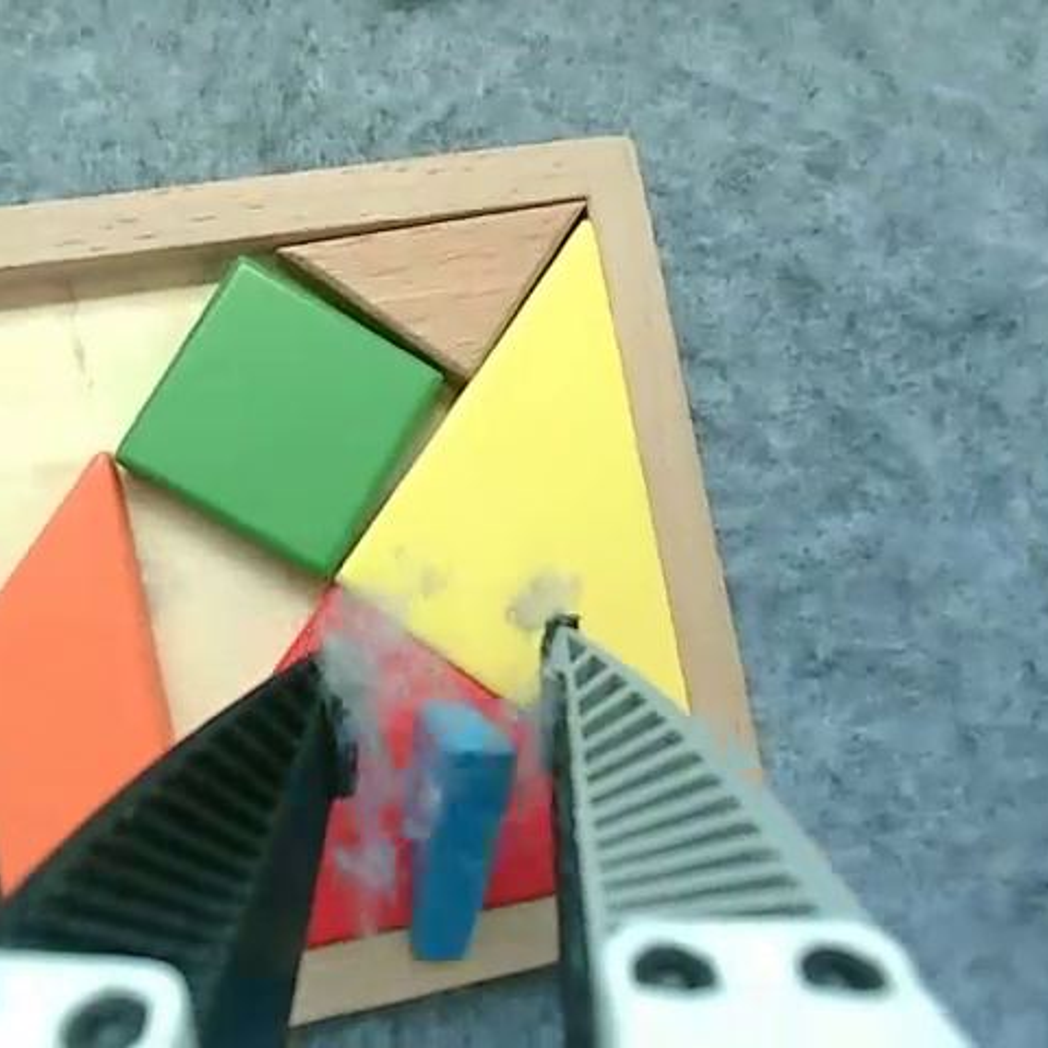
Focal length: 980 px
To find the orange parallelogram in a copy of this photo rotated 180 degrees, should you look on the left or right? right
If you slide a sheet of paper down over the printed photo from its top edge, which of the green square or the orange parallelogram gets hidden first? the green square
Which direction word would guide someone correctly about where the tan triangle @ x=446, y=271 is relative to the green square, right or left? right
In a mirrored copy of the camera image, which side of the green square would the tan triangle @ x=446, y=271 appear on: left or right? left
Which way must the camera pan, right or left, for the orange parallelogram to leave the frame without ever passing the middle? right
